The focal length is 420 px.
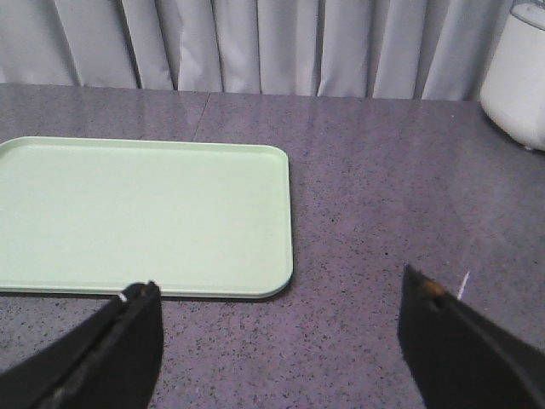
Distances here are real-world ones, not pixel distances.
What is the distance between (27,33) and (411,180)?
65.9 cm

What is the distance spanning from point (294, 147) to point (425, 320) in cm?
50.4

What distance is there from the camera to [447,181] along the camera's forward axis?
1.738ft

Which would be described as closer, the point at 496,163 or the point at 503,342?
the point at 503,342

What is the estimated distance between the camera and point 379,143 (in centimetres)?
61.0

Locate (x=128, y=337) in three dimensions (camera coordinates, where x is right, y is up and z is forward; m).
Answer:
(-0.031, -0.032, 0.093)

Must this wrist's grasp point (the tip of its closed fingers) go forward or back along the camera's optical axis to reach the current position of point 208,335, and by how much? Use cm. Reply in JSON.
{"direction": "forward", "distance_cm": 22.1}

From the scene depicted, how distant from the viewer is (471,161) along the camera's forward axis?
1.880ft

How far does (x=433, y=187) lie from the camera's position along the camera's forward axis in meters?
0.520

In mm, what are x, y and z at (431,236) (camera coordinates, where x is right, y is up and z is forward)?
(170, -44, 444)

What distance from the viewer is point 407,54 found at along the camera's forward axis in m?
0.694

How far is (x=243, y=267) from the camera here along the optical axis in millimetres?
396

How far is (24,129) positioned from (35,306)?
35.6cm

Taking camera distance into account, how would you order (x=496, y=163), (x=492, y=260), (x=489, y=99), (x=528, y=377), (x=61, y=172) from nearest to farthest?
(x=528, y=377), (x=492, y=260), (x=61, y=172), (x=496, y=163), (x=489, y=99)

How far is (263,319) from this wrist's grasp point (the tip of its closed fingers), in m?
0.246

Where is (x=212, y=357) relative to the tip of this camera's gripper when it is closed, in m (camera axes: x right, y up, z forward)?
(-0.047, -0.092, 0.205)

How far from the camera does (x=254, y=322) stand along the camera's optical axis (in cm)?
34.8

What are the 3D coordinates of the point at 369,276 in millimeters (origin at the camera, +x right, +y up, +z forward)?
(93, -77, 395)

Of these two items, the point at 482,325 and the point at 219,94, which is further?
the point at 219,94

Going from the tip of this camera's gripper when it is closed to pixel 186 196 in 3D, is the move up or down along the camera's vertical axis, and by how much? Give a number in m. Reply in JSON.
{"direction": "up", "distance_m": 0.030}

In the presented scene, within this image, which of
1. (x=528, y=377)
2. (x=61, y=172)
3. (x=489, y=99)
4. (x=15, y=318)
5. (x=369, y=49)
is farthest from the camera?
(x=369, y=49)

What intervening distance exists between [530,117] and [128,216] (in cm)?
52.6

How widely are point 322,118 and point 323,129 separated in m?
0.038

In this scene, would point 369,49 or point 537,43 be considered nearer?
point 537,43

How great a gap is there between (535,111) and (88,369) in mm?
626

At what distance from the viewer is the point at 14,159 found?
1.769 ft

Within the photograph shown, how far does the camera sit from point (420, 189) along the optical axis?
0.516 meters
